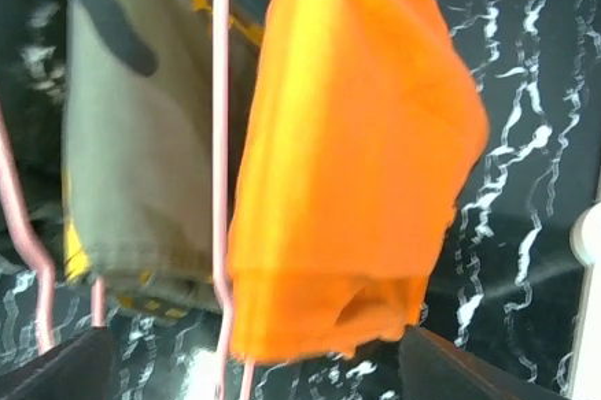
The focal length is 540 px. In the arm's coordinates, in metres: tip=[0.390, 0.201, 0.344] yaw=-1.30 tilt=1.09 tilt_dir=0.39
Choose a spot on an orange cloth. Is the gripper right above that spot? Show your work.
Orange cloth: at (367, 140)
Going straight down, the gripper lands at: (319, 359)
Gap right in the image ≈ 0.030 m
Gap up in the image ≈ 0.110 m
Image right, in the arm's axes = (cos(yaw), sin(yaw)) = (cos(-1.30), sin(-1.30)) = (0.267, -0.964)
Image up, in the arm's axes = (-sin(yaw), cos(yaw)) = (0.964, 0.267)
Move = gap right × image right + gap up × image up = 0.030 × (0.267, -0.964) + 0.110 × (0.964, 0.267) = (0.114, 0.000) m
New position = tip + move = (0.390, 0.201) + (0.114, 0.000) = (0.504, 0.201) m
Length of the move = √(0.114² + 0.000²) = 0.114 m
Lined up (within 0.02 m)? 0.114 ≥ 0.02, so no
